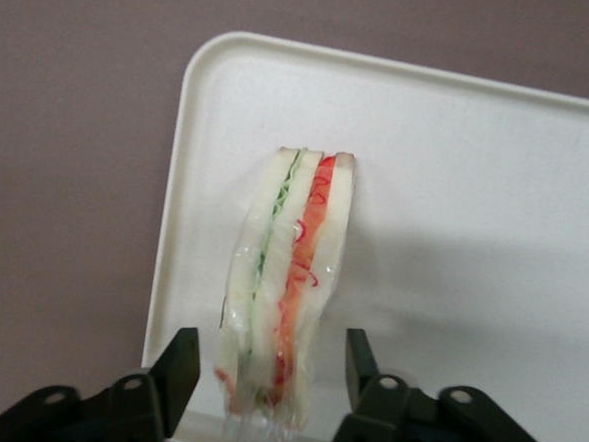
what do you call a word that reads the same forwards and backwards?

it's called a palindrome.

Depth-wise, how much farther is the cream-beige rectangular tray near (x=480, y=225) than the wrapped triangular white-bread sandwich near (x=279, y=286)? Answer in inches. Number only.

2.5

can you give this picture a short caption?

wrapped sandwich on a pale tray

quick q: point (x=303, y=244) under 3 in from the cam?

No

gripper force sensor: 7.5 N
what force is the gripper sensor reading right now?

the gripper force sensor reads 7.5 N.

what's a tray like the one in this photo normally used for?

it's normally used for carrying or serving food and other items.

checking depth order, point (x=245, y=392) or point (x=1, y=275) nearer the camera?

point (x=245, y=392)

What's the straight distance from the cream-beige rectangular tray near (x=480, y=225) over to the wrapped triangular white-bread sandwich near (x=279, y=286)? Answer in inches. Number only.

5.4

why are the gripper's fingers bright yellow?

they aren't yellow, the gripper's fingers are black.

